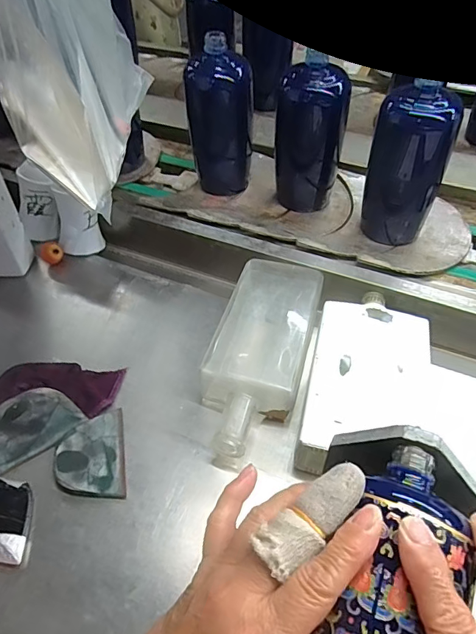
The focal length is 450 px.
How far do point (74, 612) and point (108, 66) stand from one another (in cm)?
46.0

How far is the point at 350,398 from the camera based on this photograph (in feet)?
1.263

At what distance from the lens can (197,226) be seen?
1.852ft

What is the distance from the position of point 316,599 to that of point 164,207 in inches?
19.77

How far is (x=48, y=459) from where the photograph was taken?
1.299 feet

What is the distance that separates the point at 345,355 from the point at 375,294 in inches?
4.55

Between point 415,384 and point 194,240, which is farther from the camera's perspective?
point 194,240

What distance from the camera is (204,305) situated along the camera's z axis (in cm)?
53.6

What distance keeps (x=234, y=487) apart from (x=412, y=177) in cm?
39.4

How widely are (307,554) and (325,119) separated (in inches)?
18.23

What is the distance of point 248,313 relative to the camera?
1.495ft

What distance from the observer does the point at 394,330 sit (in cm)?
44.1

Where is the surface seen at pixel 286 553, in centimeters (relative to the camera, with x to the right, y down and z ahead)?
(2.3, 11.3, 21.4)

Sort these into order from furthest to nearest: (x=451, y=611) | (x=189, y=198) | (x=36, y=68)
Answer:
(x=189, y=198)
(x=36, y=68)
(x=451, y=611)

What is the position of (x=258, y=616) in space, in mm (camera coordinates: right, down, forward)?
(9, 133, 200)

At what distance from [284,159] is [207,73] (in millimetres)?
135

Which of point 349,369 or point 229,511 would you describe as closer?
point 229,511

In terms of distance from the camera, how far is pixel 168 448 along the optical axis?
15.99 inches

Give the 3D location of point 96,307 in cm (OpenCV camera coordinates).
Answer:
(-16.8, -1.1, 53.4)

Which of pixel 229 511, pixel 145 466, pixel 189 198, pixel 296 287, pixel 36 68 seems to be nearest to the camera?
pixel 229 511

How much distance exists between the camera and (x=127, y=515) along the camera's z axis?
36.5 cm

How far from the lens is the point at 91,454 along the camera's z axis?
39.3 cm

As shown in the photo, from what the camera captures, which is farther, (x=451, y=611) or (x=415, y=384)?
(x=415, y=384)
